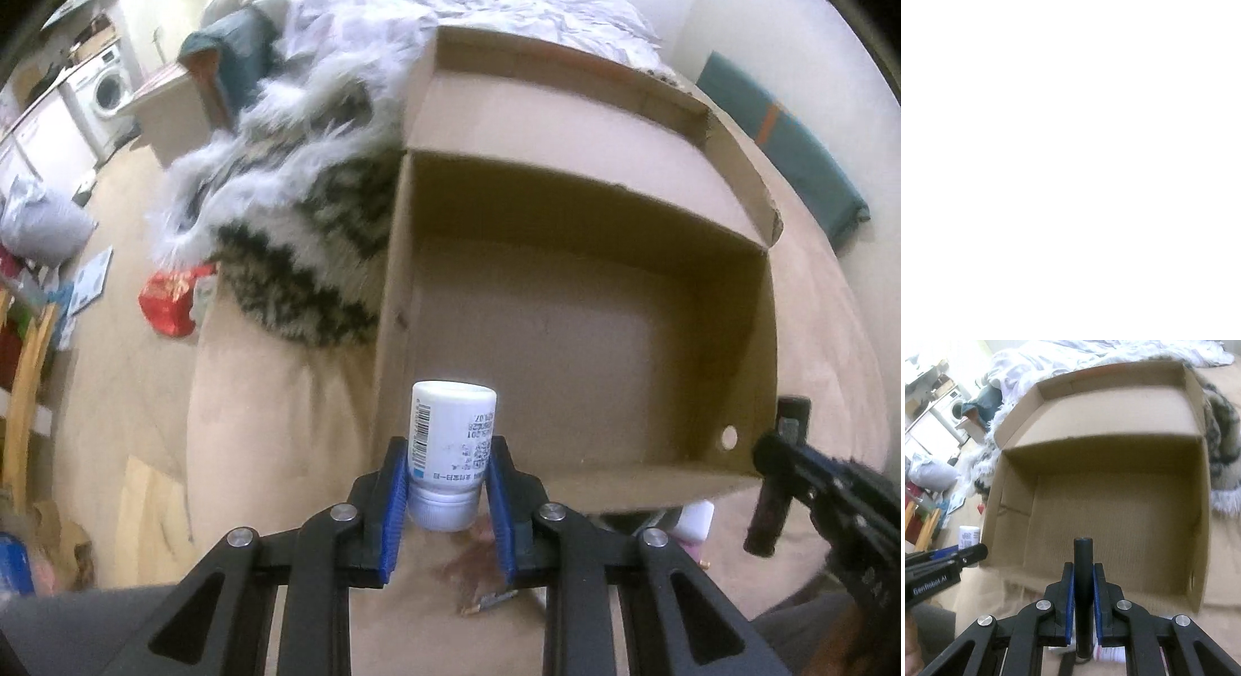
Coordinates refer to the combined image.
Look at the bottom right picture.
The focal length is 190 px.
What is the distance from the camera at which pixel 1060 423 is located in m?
0.255

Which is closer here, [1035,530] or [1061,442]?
[1061,442]

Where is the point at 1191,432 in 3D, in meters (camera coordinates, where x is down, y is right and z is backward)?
(-0.083, 0.124, -0.162)

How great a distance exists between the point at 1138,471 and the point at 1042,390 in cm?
26.3

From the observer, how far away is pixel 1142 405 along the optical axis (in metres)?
0.220

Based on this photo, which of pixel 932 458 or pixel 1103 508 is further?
pixel 932 458

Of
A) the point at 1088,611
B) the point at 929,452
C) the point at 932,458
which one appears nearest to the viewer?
the point at 1088,611

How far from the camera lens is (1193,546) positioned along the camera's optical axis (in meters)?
0.187

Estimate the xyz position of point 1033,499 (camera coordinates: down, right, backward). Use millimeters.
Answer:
(-16, -75, -351)

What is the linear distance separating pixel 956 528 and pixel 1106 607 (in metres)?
1.541

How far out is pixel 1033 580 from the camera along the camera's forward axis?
229 millimetres

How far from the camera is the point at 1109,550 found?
10.59 inches

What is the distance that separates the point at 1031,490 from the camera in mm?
347

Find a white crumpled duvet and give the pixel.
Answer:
(1110, 344)

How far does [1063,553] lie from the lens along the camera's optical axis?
29.8 cm

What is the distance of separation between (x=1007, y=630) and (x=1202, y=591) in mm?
157

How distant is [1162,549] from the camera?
0.778ft

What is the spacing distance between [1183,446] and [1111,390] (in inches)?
7.11

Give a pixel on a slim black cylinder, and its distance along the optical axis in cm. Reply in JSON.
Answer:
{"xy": [1083, 585], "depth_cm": 10.5}
